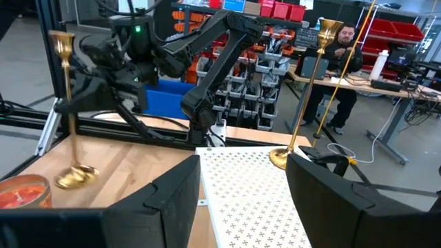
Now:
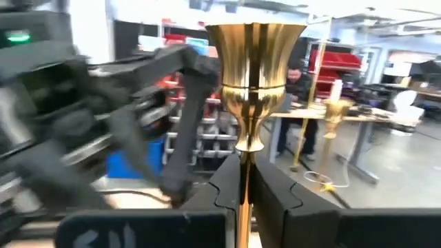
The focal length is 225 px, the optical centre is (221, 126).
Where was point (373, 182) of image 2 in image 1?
[401, 163]
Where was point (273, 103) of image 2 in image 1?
moved
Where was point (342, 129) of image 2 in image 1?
[382, 109]
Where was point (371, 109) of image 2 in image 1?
[417, 86]
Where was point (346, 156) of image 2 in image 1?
[376, 134]
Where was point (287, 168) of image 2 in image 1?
[311, 134]
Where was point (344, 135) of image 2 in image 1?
[383, 114]
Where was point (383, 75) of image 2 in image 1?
out of view
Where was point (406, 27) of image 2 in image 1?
out of view
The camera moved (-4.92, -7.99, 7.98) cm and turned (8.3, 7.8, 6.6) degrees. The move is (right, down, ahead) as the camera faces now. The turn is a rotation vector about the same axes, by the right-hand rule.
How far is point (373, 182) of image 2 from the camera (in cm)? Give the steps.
Same point in image 1: (401, 163)
Lens distortion: small
Corrected for the turn = (401, 163) rotated by (-8.3, -7.8, -6.6) degrees = (364, 174)
Parallax in x = 364 - 373 = -9 px, too small to triangulate
Depth by eye: about 258.3 cm
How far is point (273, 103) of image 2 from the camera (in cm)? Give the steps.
Same point in image 1: it moved, so can't triangulate
Depth by eye: about 8.7 cm
